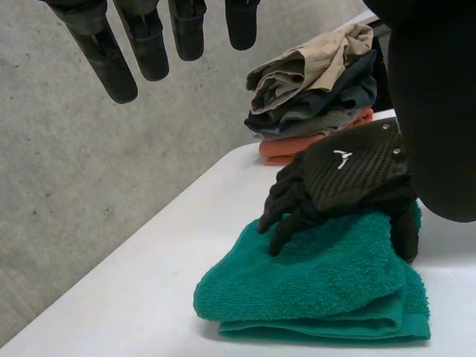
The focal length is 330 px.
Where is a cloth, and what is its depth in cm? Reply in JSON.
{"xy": [312, 65], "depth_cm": 55.3}
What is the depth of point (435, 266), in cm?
31.2
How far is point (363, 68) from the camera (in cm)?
61.6
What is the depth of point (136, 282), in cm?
52.9
